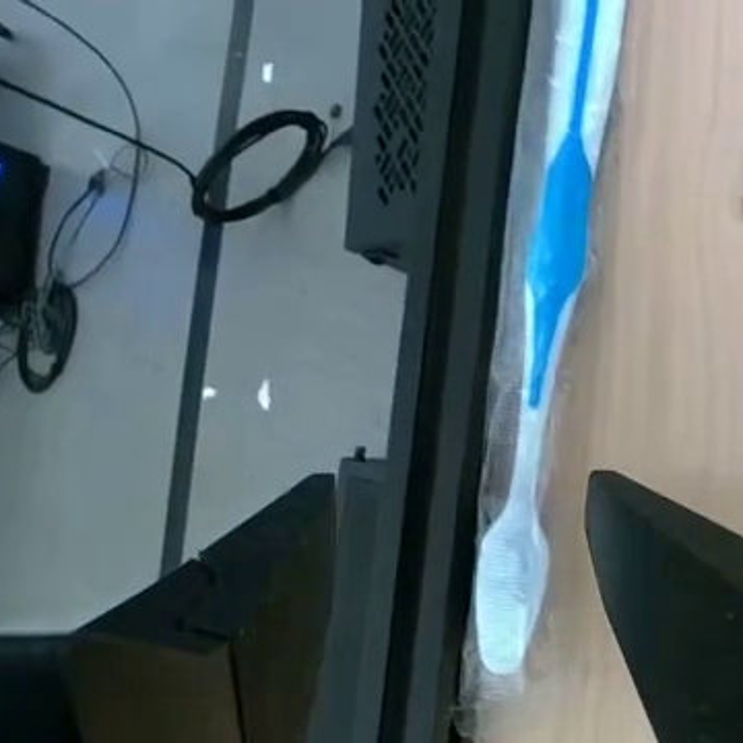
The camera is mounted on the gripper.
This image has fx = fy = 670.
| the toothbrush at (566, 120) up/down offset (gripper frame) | 2.3 in up. |
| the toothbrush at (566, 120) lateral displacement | 0.9 in right. |
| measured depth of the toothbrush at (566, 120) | 5.2 in. |
